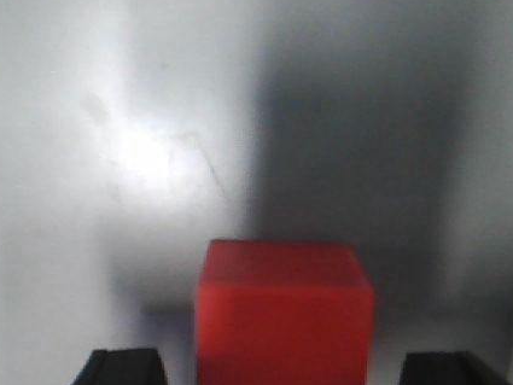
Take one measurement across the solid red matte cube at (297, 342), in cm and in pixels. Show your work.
Actual size ≈ 3.4 cm
Edge pixels: (197, 340), (368, 345)
Apparent size = √((368 − 197)² + (345 − 340)²) = 171 px
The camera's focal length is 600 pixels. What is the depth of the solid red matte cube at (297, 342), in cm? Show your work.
Distance = focal length × actual size / apparent size = 600 × 3.4 / 171 = 11.9 cm
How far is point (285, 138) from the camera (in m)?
0.14
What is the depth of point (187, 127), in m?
0.14
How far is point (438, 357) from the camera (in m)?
0.11
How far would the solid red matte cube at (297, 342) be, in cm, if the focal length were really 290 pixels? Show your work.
Distance = focal length × actual size / apparent size = 290 × 3.4 / 171 = 5.8 cm
